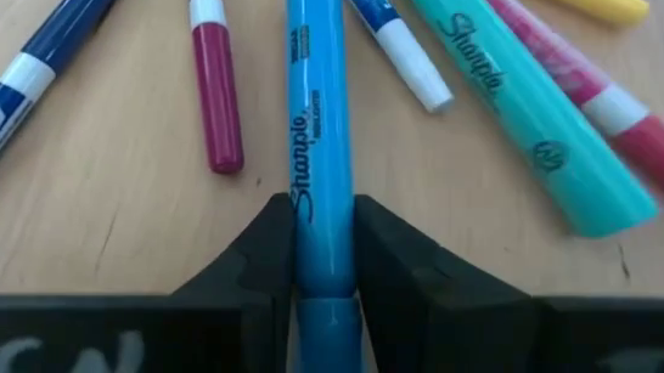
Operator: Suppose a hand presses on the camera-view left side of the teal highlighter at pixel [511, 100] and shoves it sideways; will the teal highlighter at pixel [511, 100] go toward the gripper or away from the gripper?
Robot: away from the gripper
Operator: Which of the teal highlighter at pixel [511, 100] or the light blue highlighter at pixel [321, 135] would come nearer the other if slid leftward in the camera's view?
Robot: the teal highlighter
